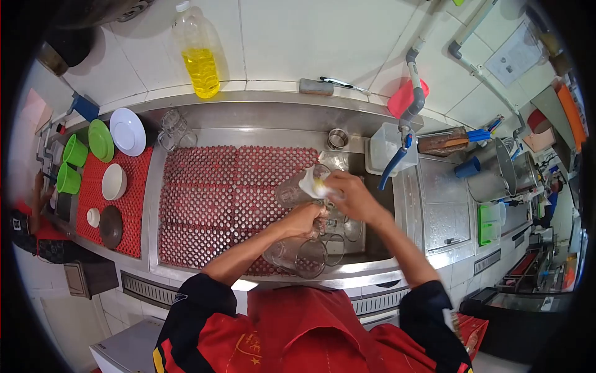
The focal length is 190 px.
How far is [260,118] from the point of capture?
0.60 m

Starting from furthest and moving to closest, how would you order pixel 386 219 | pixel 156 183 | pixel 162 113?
pixel 156 183 → pixel 162 113 → pixel 386 219

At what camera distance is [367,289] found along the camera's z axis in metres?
1.28

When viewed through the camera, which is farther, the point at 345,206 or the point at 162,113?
the point at 162,113

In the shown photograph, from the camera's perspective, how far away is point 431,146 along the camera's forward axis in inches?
26.53

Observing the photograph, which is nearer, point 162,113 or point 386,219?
point 386,219

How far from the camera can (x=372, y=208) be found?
1.132ft

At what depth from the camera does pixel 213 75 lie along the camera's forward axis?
0.41 meters

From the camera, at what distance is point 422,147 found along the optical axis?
0.69m

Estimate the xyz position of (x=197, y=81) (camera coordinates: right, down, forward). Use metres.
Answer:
(-0.286, -0.291, 0.422)

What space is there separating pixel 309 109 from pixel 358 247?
634mm

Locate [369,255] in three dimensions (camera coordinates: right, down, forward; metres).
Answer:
(0.330, 0.332, 0.834)

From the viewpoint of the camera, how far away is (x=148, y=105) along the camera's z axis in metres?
0.47

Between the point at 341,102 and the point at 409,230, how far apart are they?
0.52 m

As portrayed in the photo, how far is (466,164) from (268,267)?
944 mm

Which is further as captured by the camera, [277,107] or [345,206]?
[277,107]

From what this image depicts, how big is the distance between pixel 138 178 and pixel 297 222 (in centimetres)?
65.3

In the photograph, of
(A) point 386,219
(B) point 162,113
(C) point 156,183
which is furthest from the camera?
(C) point 156,183

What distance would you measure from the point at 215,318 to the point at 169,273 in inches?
18.02

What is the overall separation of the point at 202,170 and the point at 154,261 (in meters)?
0.38

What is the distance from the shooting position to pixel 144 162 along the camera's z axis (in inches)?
22.33

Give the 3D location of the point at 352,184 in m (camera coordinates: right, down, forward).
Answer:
(0.100, -0.003, 0.358)

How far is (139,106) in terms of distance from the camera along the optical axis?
45.7 centimetres
